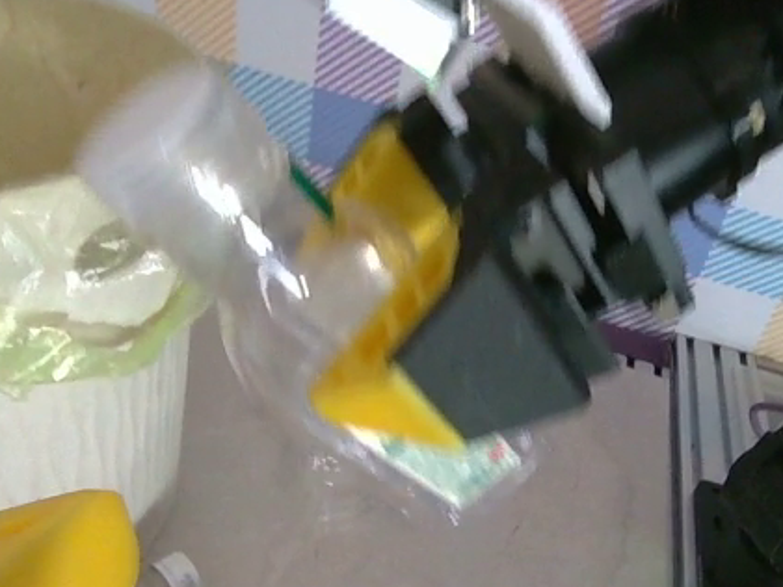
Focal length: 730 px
- claw tip to the bin @ (47,320) distance (mm): 261
